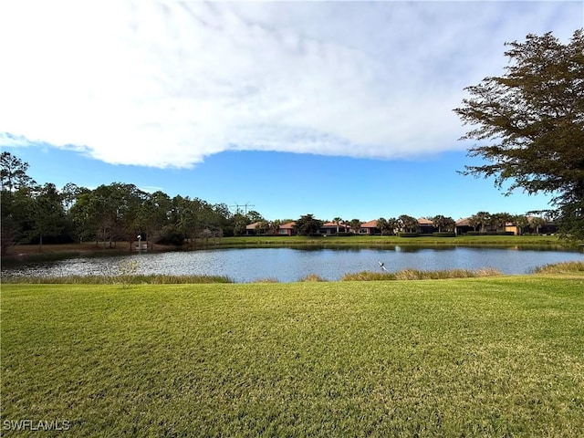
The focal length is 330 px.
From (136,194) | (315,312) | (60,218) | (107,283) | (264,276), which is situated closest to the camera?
(315,312)

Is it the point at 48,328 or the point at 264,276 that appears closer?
the point at 48,328

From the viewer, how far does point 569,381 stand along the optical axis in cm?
349

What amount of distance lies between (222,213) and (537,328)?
75409 millimetres

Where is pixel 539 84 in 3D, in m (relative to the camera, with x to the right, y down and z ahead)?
(7.92, -4.31, 10.71)

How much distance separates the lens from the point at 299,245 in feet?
187

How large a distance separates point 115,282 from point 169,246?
143 feet

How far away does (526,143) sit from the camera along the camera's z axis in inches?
462

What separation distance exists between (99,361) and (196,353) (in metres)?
1.14

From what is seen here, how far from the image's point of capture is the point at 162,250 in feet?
163

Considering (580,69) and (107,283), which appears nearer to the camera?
(580,69)

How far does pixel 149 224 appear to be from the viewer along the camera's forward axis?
50.4 metres

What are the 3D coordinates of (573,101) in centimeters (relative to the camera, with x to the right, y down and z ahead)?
(902, -376, 1073)

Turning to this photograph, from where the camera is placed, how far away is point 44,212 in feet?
128

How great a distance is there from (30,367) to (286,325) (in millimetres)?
3262

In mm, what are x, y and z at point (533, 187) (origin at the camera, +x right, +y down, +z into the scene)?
(8875, -1158, 12312)

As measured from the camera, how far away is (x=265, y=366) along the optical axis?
3.90 metres

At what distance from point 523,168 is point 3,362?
1372 cm

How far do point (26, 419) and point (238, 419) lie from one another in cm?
196

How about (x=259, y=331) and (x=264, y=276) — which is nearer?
(x=259, y=331)

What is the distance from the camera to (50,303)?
6.66m

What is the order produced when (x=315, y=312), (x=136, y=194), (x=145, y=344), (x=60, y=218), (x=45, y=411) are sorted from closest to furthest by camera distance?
(x=45, y=411) < (x=145, y=344) < (x=315, y=312) < (x=60, y=218) < (x=136, y=194)

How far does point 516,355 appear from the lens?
4117 millimetres
